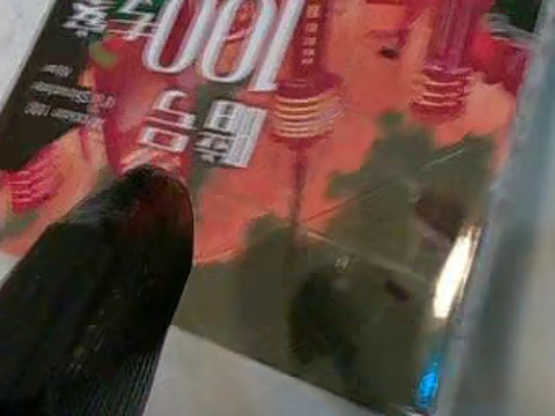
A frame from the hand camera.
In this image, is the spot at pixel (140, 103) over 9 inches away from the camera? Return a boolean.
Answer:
false
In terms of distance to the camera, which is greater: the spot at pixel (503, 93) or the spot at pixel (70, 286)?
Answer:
the spot at pixel (503, 93)
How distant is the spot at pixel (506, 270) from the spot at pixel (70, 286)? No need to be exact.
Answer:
~3 inches
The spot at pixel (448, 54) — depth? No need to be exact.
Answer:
~5 inches
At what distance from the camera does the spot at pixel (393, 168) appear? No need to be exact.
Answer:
~5 inches
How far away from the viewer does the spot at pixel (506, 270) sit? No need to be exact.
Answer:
~4 inches
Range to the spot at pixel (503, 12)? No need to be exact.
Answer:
~5 inches
